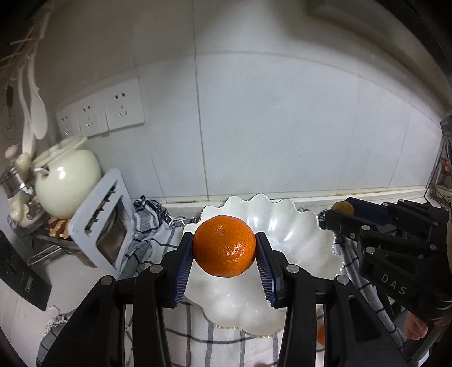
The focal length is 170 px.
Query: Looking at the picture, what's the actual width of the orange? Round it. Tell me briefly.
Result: The orange is roughly 0.04 m across.
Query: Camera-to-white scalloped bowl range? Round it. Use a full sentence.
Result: The distance from the camera to the white scalloped bowl is 0.34 m.
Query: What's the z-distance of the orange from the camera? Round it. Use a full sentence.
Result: Seen from the camera, the orange lies at a depth of 0.10 m.
